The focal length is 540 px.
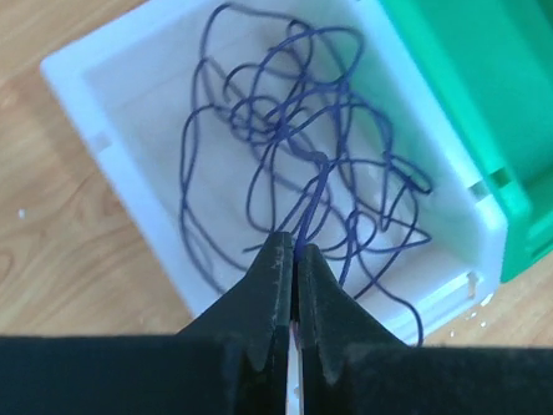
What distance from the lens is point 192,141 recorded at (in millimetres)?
265

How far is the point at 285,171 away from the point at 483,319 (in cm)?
13.4

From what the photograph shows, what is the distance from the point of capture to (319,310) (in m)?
0.094

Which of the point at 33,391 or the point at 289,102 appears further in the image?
the point at 289,102

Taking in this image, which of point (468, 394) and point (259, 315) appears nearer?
point (468, 394)

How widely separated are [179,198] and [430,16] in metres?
0.161

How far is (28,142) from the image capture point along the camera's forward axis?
0.265m

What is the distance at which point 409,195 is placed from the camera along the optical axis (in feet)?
0.869

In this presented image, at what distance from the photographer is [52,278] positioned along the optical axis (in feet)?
0.880

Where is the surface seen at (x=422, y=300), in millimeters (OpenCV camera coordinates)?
(65, 41, 238)

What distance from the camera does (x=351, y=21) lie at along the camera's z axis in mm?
204

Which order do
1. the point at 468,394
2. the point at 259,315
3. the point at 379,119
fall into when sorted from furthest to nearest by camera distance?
1. the point at 379,119
2. the point at 259,315
3. the point at 468,394

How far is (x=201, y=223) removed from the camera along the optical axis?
0.267m

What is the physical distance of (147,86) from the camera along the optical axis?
9.15 inches

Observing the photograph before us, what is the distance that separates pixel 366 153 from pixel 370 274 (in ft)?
0.199

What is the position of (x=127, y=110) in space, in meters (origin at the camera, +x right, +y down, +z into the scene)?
(-0.072, -0.047, 0.261)

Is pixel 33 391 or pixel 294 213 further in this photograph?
pixel 294 213

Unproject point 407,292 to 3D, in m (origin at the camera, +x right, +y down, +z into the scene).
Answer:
(0.060, 0.039, 0.246)

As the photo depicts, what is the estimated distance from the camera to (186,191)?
26.5 cm

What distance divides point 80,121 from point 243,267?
11.2 centimetres

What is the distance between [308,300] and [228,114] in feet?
0.594

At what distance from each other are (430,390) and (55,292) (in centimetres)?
26.5

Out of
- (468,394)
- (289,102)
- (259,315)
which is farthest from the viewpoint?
(289,102)
